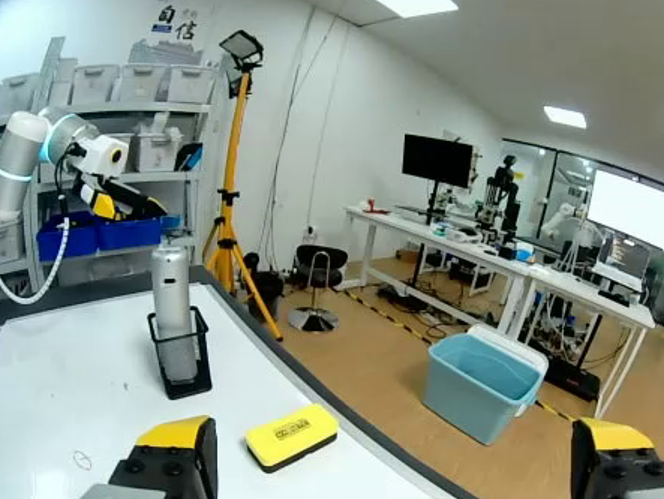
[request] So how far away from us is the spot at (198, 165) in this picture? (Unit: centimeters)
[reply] 194.7
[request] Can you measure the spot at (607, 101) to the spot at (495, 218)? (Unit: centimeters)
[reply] 214.2
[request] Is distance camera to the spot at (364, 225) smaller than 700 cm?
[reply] Yes
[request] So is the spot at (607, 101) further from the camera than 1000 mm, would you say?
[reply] Yes
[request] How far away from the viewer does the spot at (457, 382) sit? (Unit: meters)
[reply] 1.253
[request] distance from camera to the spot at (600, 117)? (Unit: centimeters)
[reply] 284.0
